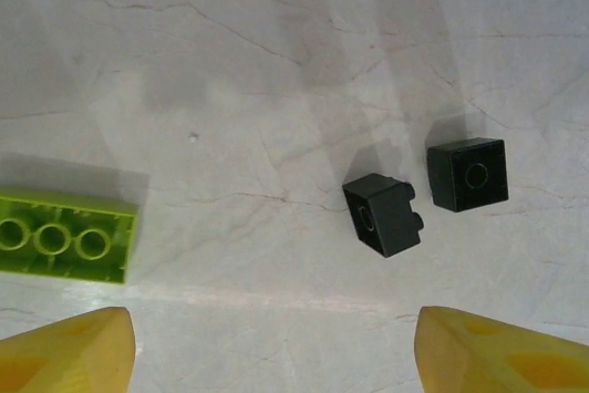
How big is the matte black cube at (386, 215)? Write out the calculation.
Real span ≈ 3.9 cm
Edges: (373, 174), (398, 251)
Span in pixels = √((398 − 373)² + (251 − 174)²) = 81 px
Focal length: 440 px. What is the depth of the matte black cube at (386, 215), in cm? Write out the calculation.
Distance = focal length × real span ÷ span in pixels = 440 × 3.9 ÷ 81 = 21.2 cm
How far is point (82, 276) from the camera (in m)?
0.180
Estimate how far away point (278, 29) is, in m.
0.208
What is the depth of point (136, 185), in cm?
20.3
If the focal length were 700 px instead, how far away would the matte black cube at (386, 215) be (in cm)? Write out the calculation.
Distance = focal length × real span ÷ span in pixels = 700 × 3.9 ÷ 81 = 33.7 cm
